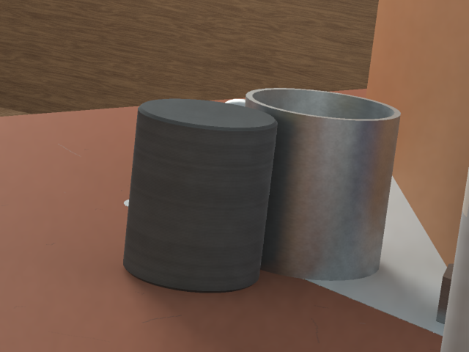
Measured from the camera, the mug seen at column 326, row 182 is 63.1 cm away.
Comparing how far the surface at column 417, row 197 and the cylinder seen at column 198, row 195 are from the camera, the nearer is the cylinder seen at column 198, row 195.
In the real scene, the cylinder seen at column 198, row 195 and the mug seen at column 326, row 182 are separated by 6.9 cm, point to point.
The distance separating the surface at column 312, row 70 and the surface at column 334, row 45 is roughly 10.3 cm.
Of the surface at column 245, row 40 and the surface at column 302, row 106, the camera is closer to the surface at column 302, row 106.
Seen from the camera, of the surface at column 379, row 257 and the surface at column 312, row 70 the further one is the surface at column 312, row 70.
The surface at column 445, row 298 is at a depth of 59.7 cm.
